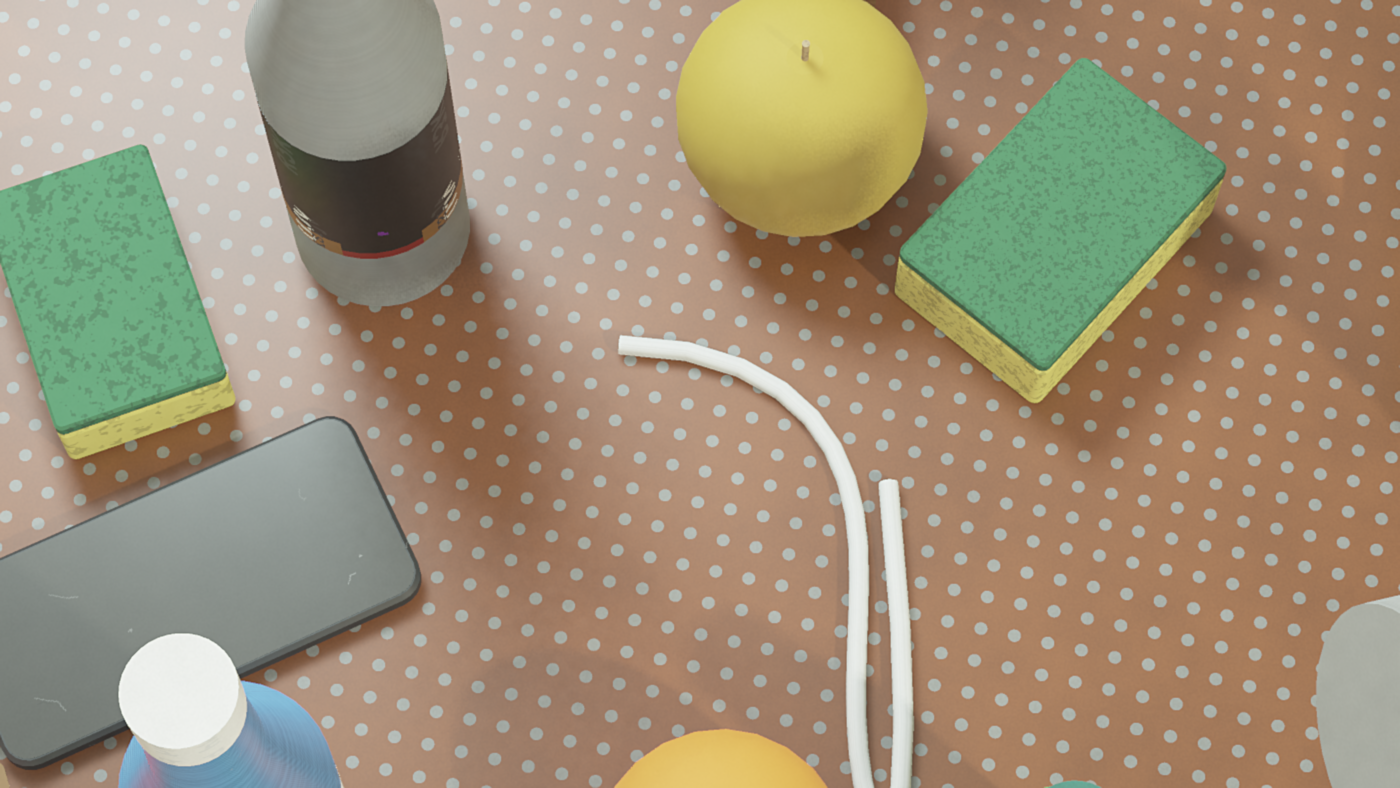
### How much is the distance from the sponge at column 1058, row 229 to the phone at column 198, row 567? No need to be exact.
Approximately 0.30 m.

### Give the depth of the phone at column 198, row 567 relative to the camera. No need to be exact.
Approximately 1.09 m.

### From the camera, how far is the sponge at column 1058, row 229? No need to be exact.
Approximately 1.10 m.

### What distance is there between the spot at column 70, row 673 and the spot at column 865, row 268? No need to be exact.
Approximately 0.30 m.

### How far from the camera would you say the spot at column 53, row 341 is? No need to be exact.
Approximately 1.09 m.

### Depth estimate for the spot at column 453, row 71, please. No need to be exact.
Approximately 1.16 m.

